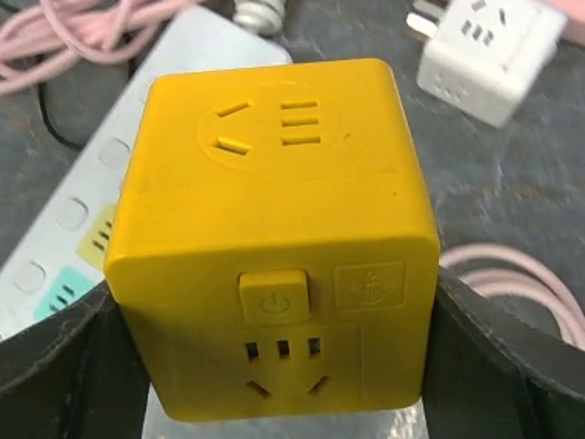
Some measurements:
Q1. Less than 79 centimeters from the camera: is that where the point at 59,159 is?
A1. Yes.

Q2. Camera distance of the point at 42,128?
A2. 38.5 centimeters.

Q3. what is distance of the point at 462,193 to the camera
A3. 34.9 centimeters.

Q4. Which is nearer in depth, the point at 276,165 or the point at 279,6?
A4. The point at 276,165.

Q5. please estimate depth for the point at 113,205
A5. 33.9 centimeters.

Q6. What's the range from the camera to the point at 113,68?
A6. 38.7 centimeters.

